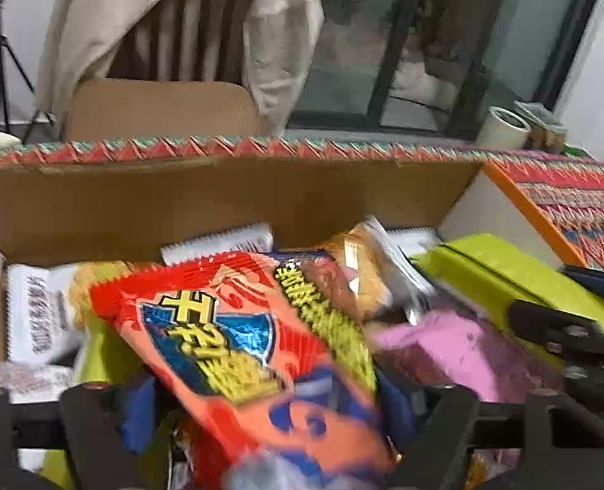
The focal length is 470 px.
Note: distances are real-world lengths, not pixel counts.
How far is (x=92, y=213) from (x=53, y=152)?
1.48 inches

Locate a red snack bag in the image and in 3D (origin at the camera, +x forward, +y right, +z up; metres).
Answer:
[249, 364], at (0.135, -0.015, -0.035)

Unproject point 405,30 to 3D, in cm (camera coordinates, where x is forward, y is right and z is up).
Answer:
(178.0, 43.9, 88.9)

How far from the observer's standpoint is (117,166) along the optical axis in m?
0.210

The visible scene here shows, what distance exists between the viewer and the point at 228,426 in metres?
0.116

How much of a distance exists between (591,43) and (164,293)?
268.2 cm

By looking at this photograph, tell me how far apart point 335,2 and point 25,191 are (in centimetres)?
193.2

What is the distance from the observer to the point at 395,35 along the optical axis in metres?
1.788

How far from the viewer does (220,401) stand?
12.2cm

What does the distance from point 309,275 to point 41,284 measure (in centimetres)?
13.3

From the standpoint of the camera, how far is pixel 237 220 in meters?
0.251

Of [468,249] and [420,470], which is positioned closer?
[420,470]

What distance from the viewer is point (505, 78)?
2.154 m

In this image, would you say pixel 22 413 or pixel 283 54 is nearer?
pixel 22 413

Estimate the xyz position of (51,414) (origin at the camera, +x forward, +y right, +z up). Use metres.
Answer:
(0.083, -0.051, -0.035)

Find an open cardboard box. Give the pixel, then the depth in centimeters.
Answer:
[205, 201], 23.7 centimeters

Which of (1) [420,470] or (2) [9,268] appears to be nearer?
(1) [420,470]

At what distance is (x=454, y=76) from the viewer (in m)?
2.209

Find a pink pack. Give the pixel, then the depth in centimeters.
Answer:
(450, 352), 20.0 centimeters

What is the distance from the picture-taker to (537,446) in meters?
0.071

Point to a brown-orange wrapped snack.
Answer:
(356,264)
